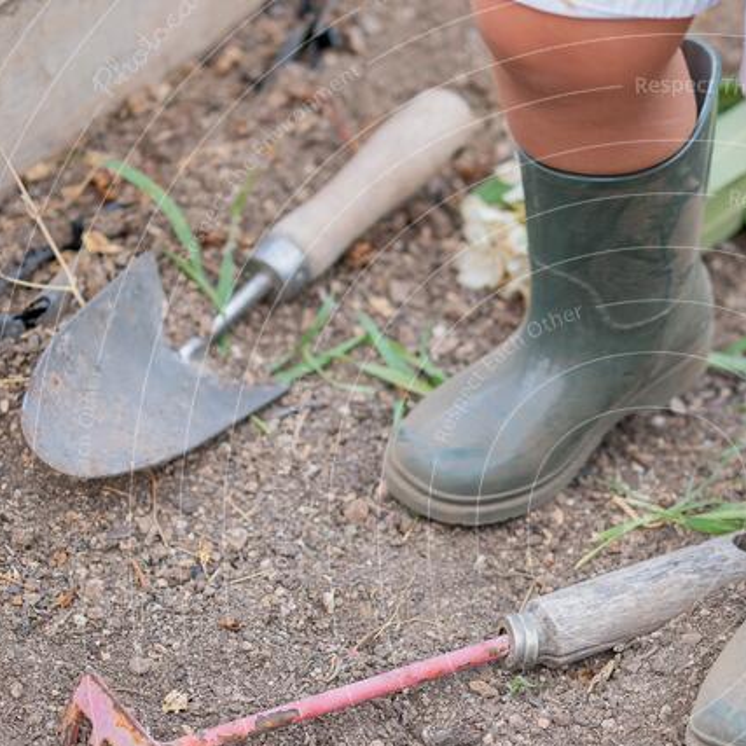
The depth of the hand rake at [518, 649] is 1083 millimetres.
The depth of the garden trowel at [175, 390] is 1204 millimetres.
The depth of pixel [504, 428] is 1162 millimetres.
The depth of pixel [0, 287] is 1219 millimetres.
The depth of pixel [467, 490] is 1157 millimetres.
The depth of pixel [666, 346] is 1192 millimetres.
